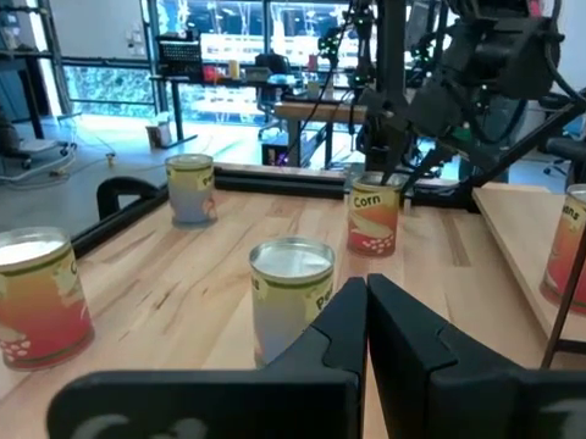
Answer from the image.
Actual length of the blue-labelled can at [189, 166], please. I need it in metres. roughly 0.103 metres
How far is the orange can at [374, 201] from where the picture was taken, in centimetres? roughly 48.5 centimetres
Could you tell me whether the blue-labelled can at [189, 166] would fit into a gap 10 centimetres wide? yes
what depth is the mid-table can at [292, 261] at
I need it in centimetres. roughly 30.8 centimetres
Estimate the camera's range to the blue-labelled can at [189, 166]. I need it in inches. roughly 21.7 inches
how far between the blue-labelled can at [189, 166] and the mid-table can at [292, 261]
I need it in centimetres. roughly 31.4 centimetres
